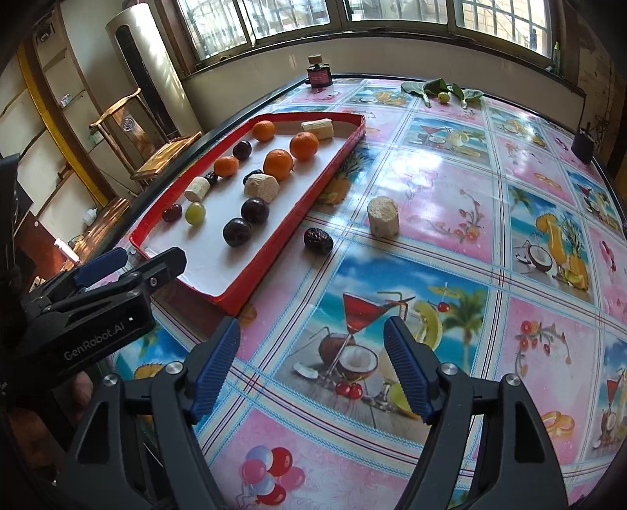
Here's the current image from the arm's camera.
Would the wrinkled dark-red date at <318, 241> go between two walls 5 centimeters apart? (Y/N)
Y
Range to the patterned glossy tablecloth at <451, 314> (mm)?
149
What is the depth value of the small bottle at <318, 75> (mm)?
466
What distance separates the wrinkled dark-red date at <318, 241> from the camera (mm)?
190
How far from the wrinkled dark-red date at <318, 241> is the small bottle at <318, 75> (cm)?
51.6
